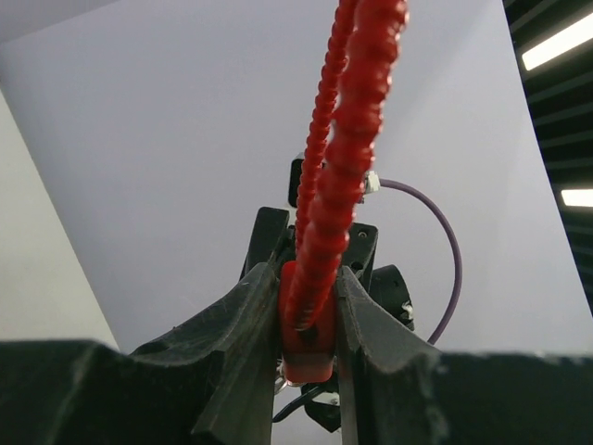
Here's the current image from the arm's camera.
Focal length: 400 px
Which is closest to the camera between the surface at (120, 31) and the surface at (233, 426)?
the surface at (233, 426)

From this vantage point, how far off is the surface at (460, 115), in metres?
about 0.811 m

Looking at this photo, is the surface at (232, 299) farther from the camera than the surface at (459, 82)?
no

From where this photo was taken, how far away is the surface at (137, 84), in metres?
about 0.757 m

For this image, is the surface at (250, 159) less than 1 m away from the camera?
yes

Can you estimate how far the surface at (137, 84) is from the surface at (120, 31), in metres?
about 0.101 m

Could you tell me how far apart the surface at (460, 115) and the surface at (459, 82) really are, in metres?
about 0.065 m

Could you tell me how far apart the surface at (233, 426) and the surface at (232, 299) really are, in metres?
about 0.034 m

